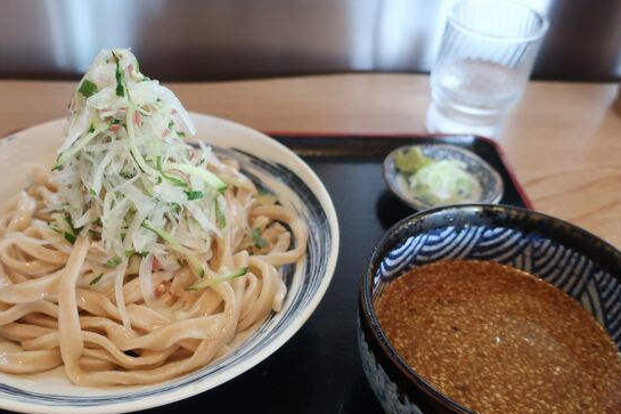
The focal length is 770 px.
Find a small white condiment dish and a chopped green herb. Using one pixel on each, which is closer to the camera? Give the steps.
Small white condiment dish: pixel (442, 153), depth ≈ 51.0 cm
Chopped green herb: pixel (218, 279), depth ≈ 38.3 cm
Compare the depths: 38.3 < 51.0
Closer: chopped green herb
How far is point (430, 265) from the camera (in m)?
0.389
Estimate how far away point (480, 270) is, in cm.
39.0
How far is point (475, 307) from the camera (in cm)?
36.9
